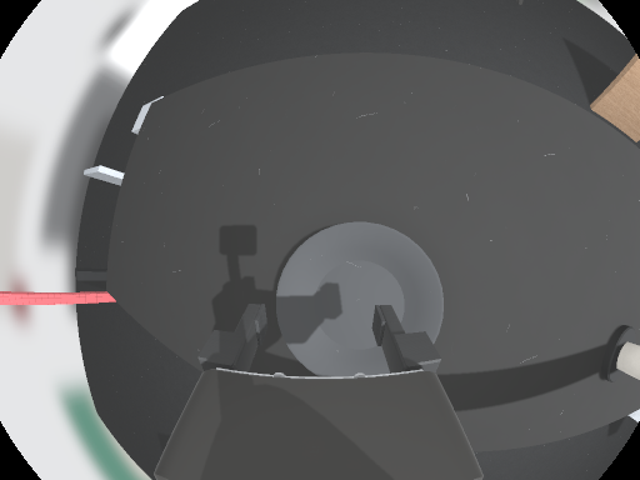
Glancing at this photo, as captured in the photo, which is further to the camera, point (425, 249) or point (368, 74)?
point (368, 74)

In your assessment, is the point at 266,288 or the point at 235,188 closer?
the point at 266,288

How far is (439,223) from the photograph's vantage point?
216mm

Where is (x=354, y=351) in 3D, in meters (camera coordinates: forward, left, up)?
(0.223, -0.037, -0.120)

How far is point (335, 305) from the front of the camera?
0.774ft

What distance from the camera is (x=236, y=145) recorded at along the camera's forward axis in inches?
12.00

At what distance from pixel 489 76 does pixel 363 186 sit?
0.865 feet

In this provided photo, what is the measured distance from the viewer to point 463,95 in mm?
214

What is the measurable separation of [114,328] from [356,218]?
282.7 centimetres

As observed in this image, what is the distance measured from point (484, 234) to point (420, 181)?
0.091m

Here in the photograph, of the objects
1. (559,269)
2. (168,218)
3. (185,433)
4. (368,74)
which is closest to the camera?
(185,433)

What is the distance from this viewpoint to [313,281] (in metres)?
0.243

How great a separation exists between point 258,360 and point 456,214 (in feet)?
0.965

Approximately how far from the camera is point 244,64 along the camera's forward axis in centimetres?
137.2

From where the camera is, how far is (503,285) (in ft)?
0.613

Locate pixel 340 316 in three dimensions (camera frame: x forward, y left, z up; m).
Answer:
(0.233, -0.022, -0.082)

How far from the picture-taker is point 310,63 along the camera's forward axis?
11.25 inches

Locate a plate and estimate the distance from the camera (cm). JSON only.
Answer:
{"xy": [348, 294], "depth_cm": 23.3}
